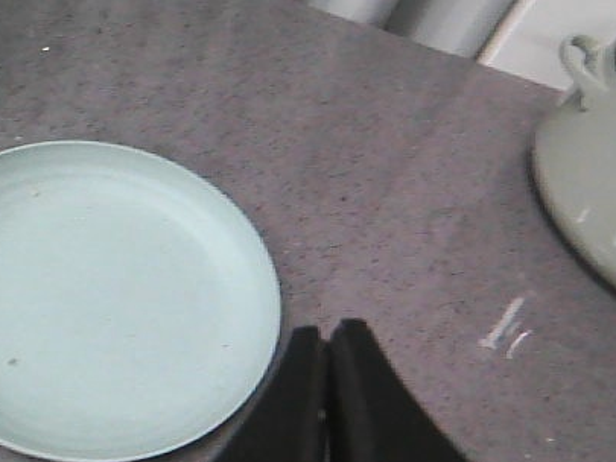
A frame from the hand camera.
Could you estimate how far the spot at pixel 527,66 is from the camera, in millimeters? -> 753 mm or so.
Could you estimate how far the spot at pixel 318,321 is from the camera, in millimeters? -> 477 mm or so.
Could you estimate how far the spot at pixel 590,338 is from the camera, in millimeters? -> 561 mm or so.
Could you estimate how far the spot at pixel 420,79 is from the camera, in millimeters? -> 685 mm or so.
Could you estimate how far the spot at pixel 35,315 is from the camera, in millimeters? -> 406 mm or so.
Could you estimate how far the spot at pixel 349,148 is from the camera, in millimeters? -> 589 mm or so.
